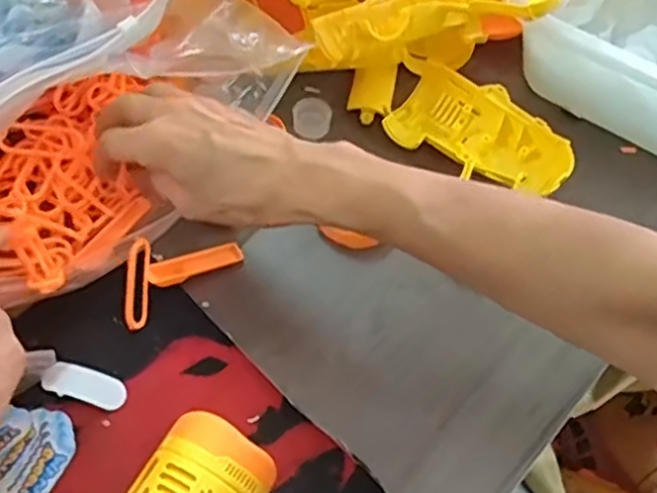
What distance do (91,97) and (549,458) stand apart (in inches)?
18.63

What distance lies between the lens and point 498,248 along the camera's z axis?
12.89 inches

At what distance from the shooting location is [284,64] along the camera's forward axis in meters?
0.46

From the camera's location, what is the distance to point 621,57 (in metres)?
0.44

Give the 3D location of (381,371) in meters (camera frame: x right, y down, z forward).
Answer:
(0.032, 0.075, 0.409)

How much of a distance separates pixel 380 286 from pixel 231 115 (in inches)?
5.54

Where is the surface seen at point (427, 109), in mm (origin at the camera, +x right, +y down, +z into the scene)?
(75, -104, 520)

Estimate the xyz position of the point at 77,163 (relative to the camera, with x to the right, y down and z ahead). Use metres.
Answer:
(-0.162, -0.053, 0.443)

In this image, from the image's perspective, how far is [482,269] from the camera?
0.34m

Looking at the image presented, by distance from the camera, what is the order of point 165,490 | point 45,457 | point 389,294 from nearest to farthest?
1. point 165,490
2. point 45,457
3. point 389,294

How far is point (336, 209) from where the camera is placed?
345 millimetres

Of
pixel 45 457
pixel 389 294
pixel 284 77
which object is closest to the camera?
pixel 45 457

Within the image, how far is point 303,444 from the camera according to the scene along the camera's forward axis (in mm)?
381

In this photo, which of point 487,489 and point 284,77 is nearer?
point 487,489

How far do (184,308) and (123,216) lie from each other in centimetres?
7.6

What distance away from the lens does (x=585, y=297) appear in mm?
322

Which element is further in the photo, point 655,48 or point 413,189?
point 655,48

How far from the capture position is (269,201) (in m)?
0.35

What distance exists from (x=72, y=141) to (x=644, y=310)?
355 mm

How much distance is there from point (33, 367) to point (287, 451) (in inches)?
6.02

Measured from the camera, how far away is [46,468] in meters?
0.37

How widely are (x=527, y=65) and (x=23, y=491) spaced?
44.5 cm

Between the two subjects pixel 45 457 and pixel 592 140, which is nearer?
pixel 45 457
